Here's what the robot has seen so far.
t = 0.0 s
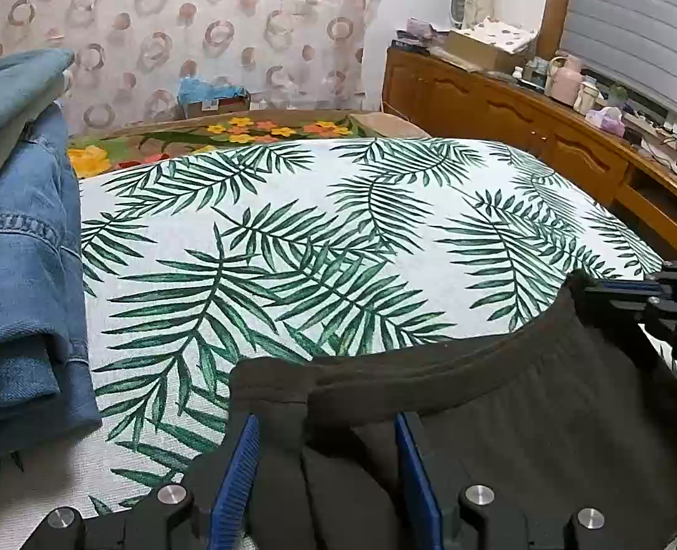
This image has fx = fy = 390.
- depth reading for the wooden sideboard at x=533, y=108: 128cm
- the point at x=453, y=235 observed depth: 25cm
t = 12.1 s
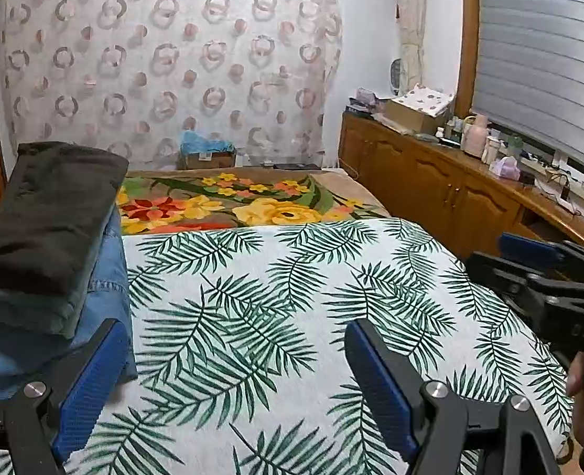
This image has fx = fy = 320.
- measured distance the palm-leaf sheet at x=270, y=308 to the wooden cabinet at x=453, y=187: 143cm
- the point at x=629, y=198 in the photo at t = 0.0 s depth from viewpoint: 101cm
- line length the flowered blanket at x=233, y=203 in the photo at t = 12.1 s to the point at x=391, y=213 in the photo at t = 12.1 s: 110cm
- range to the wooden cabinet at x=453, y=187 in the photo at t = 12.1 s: 146cm
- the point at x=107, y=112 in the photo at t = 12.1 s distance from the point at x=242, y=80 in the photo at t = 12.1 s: 86cm
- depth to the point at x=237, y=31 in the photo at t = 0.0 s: 155cm
